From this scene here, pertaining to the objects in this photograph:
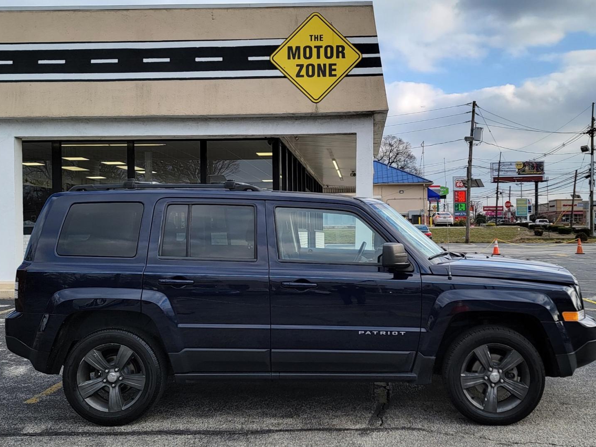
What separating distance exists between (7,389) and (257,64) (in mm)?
7645

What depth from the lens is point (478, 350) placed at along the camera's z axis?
3.76 meters

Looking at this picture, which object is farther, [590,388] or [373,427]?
[590,388]

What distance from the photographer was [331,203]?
4036 mm

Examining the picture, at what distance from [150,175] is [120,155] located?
2.76ft

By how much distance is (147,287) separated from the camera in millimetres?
3856

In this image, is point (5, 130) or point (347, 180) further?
point (347, 180)

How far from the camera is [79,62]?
10.4m

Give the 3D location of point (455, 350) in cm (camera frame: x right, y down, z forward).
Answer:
(122, 99, 376)

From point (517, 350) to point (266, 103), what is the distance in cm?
776

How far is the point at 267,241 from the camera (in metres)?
3.94

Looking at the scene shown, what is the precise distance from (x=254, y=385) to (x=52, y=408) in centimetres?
180

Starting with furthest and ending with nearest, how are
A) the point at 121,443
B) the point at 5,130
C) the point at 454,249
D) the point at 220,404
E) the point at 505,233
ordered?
the point at 505,233 > the point at 454,249 > the point at 5,130 > the point at 220,404 > the point at 121,443

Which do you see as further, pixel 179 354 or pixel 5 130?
pixel 5 130

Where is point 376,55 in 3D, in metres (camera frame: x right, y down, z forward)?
(1.60, -3.44, 9.98)

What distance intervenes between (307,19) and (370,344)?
829cm

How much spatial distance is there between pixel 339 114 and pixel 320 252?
6792 mm

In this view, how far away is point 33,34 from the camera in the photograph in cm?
1041

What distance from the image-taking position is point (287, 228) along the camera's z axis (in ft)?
13.2

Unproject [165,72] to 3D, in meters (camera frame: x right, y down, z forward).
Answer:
(-2.80, -3.20, 10.35)

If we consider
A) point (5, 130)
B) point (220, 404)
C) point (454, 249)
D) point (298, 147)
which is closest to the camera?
point (220, 404)

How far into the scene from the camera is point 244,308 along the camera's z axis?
3817 mm

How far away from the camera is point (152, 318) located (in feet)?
12.6
